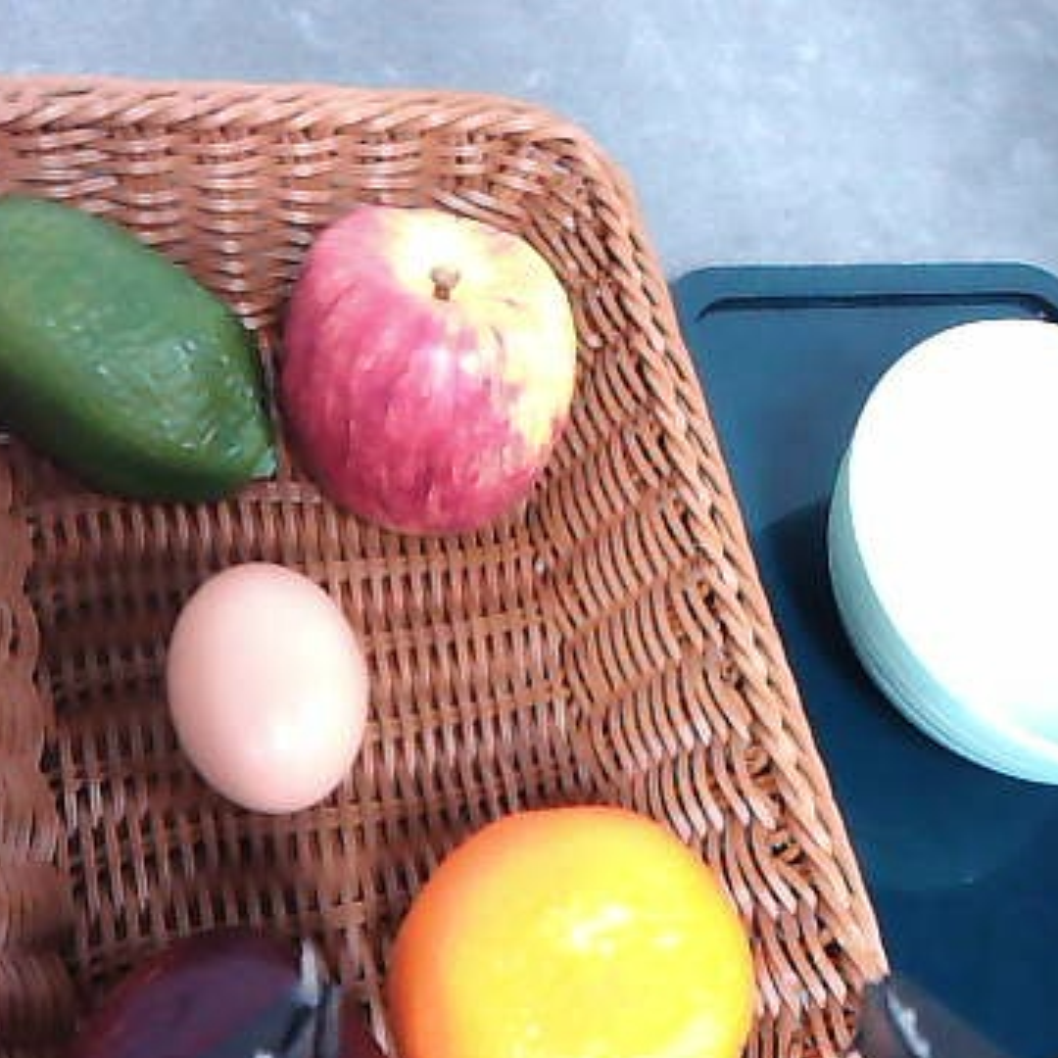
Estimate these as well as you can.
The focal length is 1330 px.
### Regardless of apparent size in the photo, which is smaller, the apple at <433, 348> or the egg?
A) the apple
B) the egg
B

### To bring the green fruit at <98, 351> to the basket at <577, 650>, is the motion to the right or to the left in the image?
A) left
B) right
B

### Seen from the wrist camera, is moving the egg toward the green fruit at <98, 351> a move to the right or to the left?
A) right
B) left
B

